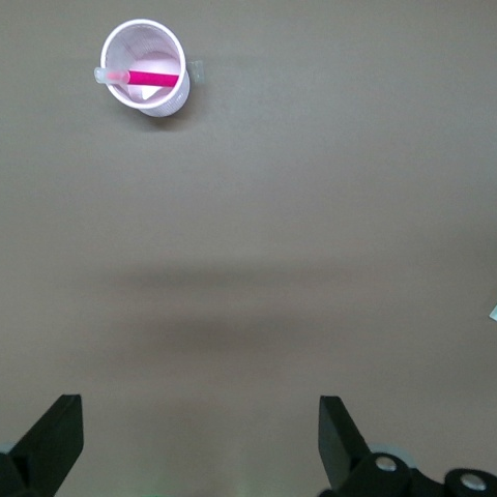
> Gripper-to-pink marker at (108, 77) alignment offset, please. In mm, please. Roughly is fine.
120mm to the left; 228mm up.
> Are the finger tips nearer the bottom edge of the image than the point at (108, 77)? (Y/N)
Y.
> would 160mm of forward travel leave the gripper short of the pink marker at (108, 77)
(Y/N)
Y.
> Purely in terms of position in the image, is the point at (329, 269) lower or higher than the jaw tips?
Higher.
